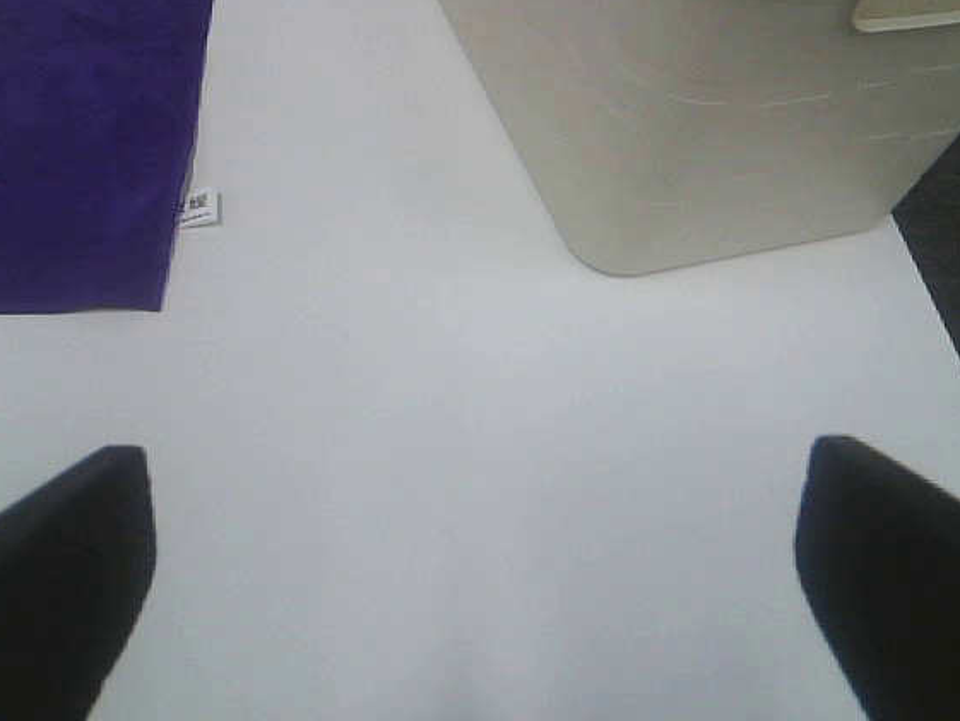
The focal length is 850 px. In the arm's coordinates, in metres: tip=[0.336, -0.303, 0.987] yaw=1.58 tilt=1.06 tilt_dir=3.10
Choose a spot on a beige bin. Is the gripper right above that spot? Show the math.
Beige bin: at (711, 88)
Spot straight below the gripper: below the image
Gap right in the image ≈ 0.110 m
Gap up in the image ≈ 0.226 m
Image right, in the arm's axes = (cos(yaw), sin(yaw)) = (cos(1.58), sin(1.58)) = (-0.009, 1.000)
Image up, in the arm's axes = (-sin(yaw), cos(yaw)) = (-1.000, -0.009)
Move = gap right × image right + gap up × image up = 0.110 × (-0.009, 1.000) + 0.226 × (-1.000, -0.009) = (-0.227, 0.108) m
Goal = tip + move = (0.336, -0.303) + (-0.227, 0.108) = (0.109, -0.195) m
Distance to move = √((-0.227)² + 0.108²) = 0.251 m
Lined up (within 0.02 m)? 0.251 ≥ 0.02, so no
